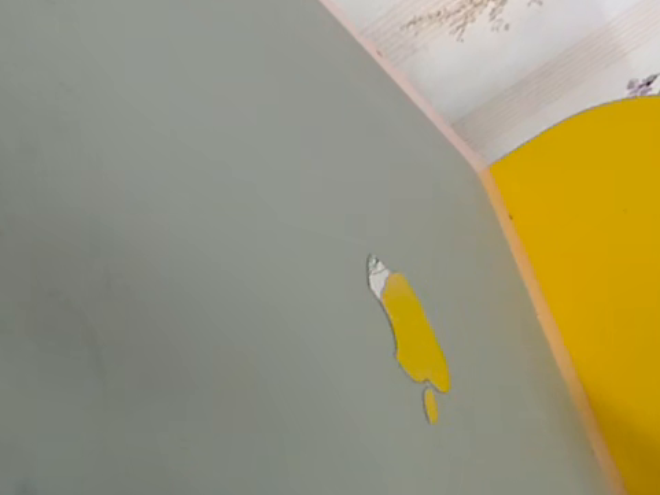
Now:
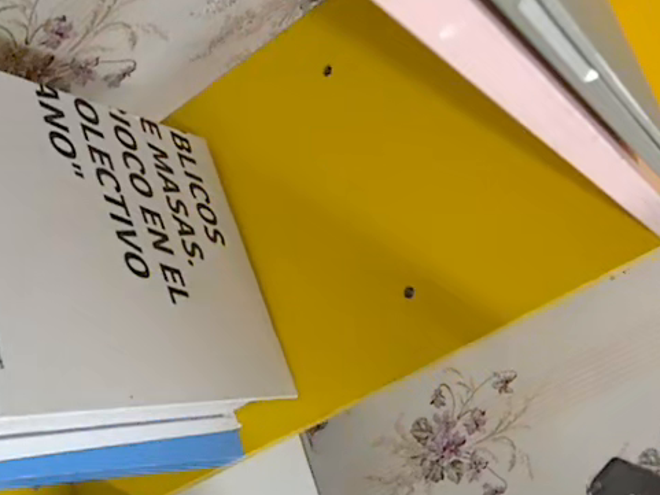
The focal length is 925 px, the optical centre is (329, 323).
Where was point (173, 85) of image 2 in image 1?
hidden
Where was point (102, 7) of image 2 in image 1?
hidden
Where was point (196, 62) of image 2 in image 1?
hidden
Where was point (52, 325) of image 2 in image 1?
out of view
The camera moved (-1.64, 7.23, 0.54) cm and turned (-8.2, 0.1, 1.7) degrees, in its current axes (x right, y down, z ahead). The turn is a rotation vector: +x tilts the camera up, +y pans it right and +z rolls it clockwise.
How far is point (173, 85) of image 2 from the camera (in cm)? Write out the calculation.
In image 1: hidden, so can't triangulate
Depth by eye ≈ 62.3 cm
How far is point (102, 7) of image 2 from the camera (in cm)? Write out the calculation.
In image 1: hidden, so can't triangulate
Depth by eye ≈ 53.0 cm
